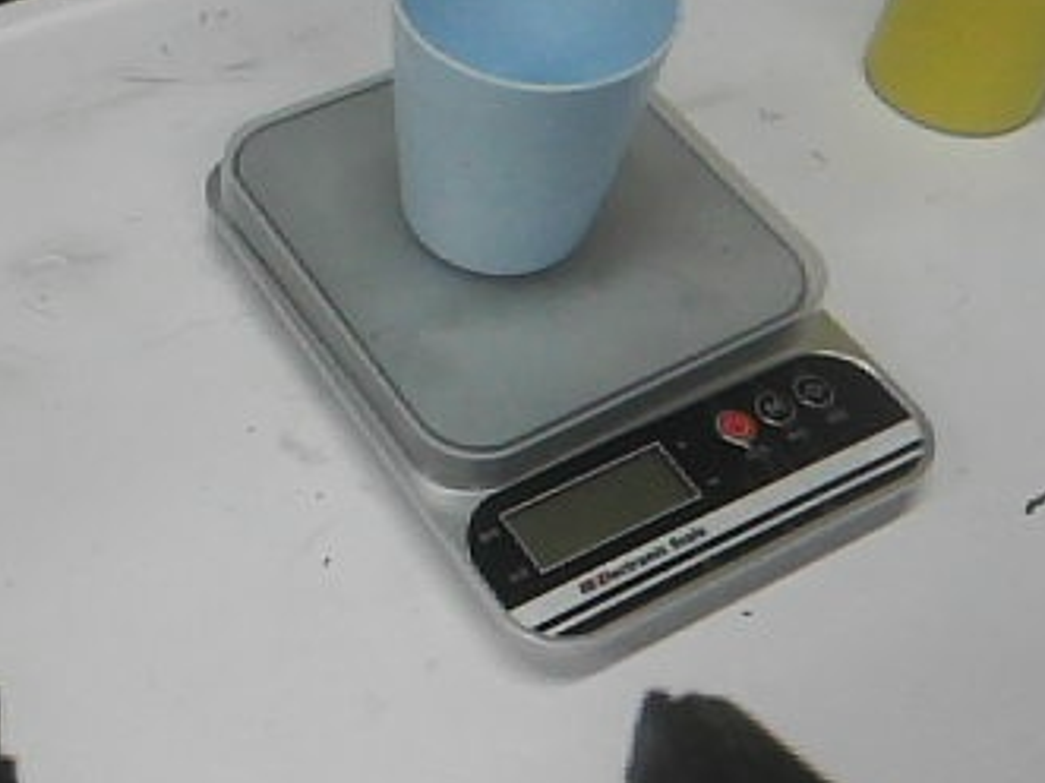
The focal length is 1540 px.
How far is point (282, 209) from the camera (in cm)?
46.2
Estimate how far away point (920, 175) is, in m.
0.538
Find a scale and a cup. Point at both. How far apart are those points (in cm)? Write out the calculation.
Scale: pixel (636, 430), depth ≈ 43.8 cm
Cup: pixel (538, 7), depth ≈ 43.6 cm
Offset across the image ≈ 12.2 cm
Depth offset = 43.8 - 43.6 = 0.2 cm
Total distance = sqrt(offset across the image^2 + depth offset^2) = sqrt(12.2^2 + 0.2^2) = 12.2 cm
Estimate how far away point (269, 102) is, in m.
0.545
